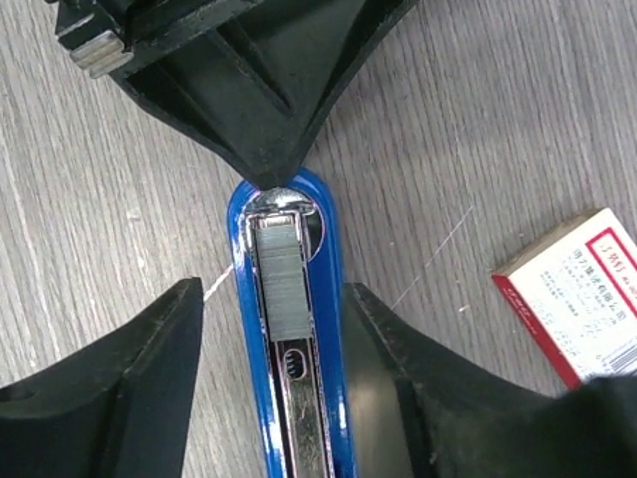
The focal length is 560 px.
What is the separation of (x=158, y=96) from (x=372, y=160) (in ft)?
0.282

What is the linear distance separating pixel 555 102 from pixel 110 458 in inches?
6.93

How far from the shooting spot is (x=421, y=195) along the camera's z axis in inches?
7.53

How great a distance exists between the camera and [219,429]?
0.651 ft

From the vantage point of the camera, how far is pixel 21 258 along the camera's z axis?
193mm

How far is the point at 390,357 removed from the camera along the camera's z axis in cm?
9.3

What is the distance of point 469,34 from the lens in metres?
0.187

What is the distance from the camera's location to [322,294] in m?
0.185

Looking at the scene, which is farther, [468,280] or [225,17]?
[468,280]

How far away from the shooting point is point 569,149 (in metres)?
0.190

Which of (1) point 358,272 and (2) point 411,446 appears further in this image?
(1) point 358,272

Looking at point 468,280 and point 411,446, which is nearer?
point 411,446

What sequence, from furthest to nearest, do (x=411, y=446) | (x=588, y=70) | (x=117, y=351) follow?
1. (x=588, y=70)
2. (x=117, y=351)
3. (x=411, y=446)

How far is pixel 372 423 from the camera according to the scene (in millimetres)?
98

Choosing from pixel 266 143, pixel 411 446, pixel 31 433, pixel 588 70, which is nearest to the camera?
pixel 31 433

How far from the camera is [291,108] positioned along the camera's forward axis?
14.4cm

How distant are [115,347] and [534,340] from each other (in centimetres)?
15.0

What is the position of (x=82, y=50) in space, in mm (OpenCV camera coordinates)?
(-39, -31, 87)

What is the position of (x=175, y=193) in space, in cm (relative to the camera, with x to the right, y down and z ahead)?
(-5.0, -1.6, 19.1)

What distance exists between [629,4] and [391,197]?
0.099 meters

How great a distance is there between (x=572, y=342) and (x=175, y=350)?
0.128 m

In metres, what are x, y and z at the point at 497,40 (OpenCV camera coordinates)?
(0.059, -0.066, 0.187)

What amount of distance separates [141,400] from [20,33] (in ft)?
0.535
